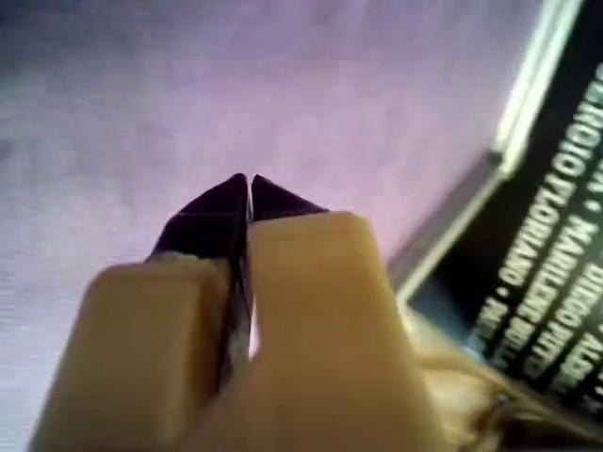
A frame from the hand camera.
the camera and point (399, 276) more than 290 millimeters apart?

Yes.

